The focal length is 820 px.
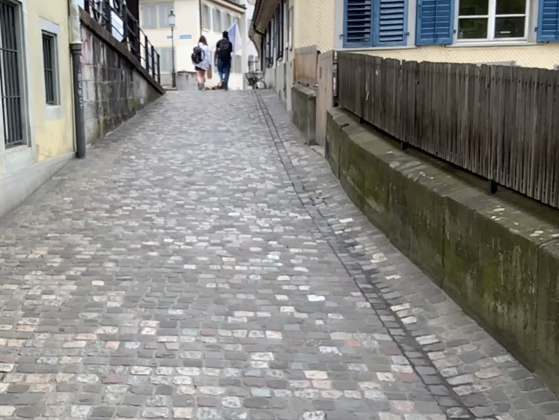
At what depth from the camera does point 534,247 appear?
3.57 meters

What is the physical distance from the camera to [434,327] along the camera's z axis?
4.23 meters

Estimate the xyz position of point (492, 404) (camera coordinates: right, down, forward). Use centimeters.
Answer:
(84, 77, 334)

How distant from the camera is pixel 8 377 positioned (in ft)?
11.2

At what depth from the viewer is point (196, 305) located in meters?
4.49

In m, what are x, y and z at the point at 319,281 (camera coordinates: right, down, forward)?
(0.24, 0.43, 5.00)

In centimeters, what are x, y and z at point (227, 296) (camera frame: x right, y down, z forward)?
(-29, 49, 465)

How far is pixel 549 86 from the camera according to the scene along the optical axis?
11.9 ft

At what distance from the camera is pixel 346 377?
11.9 feet

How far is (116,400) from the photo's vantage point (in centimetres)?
327

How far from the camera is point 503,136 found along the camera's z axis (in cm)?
413

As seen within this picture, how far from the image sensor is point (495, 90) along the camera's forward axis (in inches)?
166
